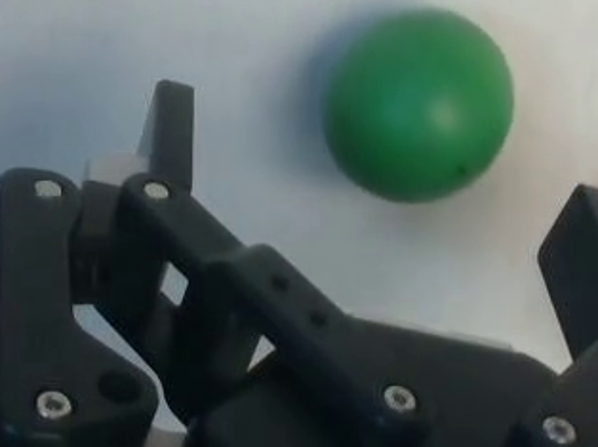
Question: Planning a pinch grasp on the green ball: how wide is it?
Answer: 0.043 m

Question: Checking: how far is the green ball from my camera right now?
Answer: 0.249 m

